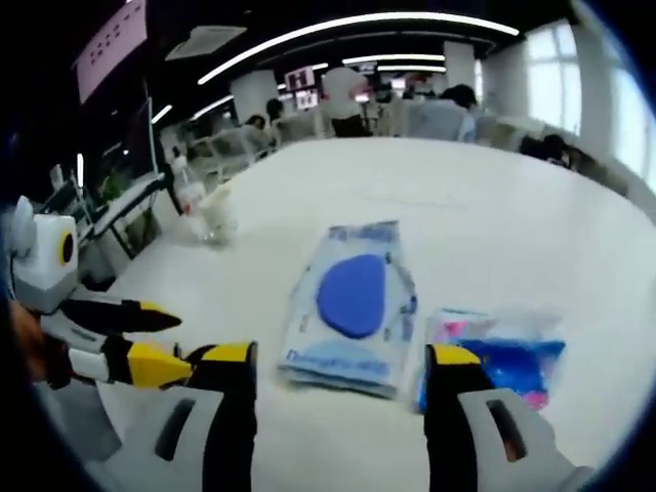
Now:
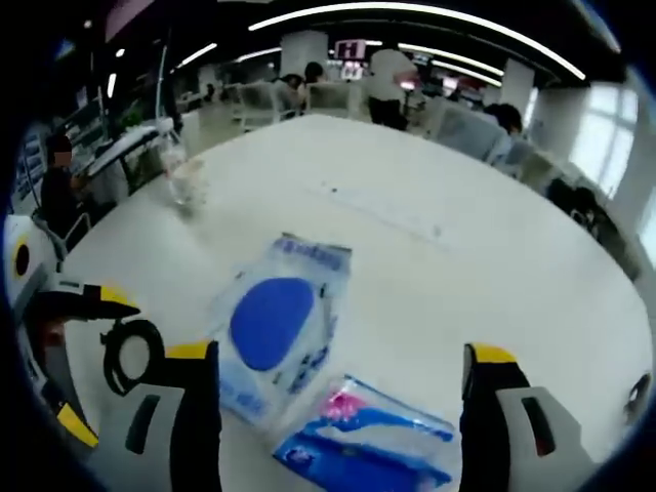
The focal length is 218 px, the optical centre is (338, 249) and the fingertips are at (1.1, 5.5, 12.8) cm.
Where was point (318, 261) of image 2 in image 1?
[372, 238]
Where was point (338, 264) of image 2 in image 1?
[391, 235]
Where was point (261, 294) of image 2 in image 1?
[337, 275]
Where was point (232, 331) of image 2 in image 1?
[322, 313]
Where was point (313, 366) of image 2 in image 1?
[412, 312]
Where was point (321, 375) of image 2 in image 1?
[420, 318]
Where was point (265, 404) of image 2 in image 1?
[386, 360]
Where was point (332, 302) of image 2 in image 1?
[400, 263]
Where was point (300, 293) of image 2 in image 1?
[371, 265]
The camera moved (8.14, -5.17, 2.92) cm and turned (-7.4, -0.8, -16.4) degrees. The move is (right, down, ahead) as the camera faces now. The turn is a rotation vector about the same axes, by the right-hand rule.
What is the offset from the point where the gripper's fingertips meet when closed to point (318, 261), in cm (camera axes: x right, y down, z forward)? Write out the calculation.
Same point in image 1: (372, 238)
Lens distortion: small
With the camera's turn undone = (372, 238) rotated by (7.4, 0.8, 16.4) degrees = (381, 220)
Disparity in x = 381 - 318 = 63 px
Pixels from centre = 381 - 338 = 43 px
Depth = (focal length · move right - pixels from centre · move ahead) / disparity = (218 · 8.14 - 43 · 2.92) / 63 = (1774.52 - 125.56) / 63 = 1648.96 / 63 = 26.2 cm
Right of the camera = (x - centre x) · depth / focal length = (318 - 338) · 26.2 / 218 = -2.4 cm
Down from the camera = (y - centre y) · depth / focal length = (261 - 249) · 26.2 / 218 = 1.4 cm
Offset = (right, down, depth) - fingertips = (-2.4, 1.4, 26.2) - (1.1, 5.5, 12.8) = (-3.5, -4.1, 13.4) cm
Would closing now pinch that exact spot? no
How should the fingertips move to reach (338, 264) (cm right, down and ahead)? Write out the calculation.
Same point in image 1: (391, 235)
Lens distortion: small
With the camera's turn undone = (391, 235) rotated by (7.4, 0.8, 16.4) degrees = (401, 223)
Disparity in x = 401 - 338 = 63 px
Pixels from centre = 401 - 338 = 63 px
Depth = (focal length · move right - pixels from centre · move ahead) / disparity = (218 · 8.14 - 63 · 2.92) / 63 = (1774.52 - 183.96) / 63 = 1590.56 / 63 = 25.2 cm
Right of the camera = (x - centre x) · depth / focal length = (338 - 338) · 25.2 / 218 = 0.0 cm
Down from the camera = (y - centre y) · depth / focal length = (264 - 249) · 25.2 / 218 = 1.7 cm
Offset = (right, down, depth) - fingertips = (0.0, 1.7, 25.2) - (1.1, 5.5, 12.8) = (-1.1, -3.8, 12.4) cm
Would closing now pinch that exact spot? no
